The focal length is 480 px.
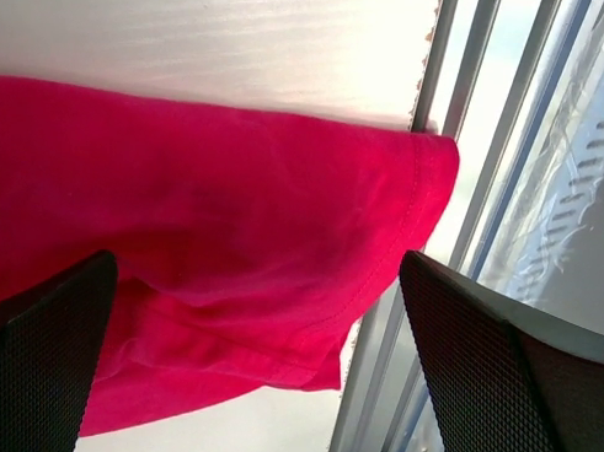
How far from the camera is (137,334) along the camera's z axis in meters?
0.164

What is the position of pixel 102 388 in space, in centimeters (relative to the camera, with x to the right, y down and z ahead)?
(-7.4, 6.1, 17.7)

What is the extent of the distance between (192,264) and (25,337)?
6.7 cm

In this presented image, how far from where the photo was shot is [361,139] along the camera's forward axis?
0.167 m

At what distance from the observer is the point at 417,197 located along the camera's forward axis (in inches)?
7.16

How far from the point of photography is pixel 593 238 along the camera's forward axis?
304 millimetres

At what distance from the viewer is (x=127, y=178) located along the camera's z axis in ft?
0.433

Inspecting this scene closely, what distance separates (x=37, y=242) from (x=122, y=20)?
2.60 inches

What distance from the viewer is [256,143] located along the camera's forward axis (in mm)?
146

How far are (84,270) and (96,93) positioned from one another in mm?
47

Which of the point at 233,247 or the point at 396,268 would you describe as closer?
the point at 233,247

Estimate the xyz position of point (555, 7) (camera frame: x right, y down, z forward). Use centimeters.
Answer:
(9.5, -8.2, 18.3)

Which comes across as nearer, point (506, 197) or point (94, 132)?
point (94, 132)

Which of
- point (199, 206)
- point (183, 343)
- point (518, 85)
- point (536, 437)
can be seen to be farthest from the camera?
point (518, 85)

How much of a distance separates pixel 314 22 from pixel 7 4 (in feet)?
0.276

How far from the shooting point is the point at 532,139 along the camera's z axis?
223mm

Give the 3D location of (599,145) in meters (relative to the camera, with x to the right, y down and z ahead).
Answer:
(0.148, -0.041, 0.248)

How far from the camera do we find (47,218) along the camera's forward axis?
0.420 feet

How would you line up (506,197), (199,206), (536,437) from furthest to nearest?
(506,197)
(199,206)
(536,437)

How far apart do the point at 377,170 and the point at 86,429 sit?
155 mm

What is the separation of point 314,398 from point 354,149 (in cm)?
17.8

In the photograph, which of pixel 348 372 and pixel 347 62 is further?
pixel 348 372

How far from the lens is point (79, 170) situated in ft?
0.410
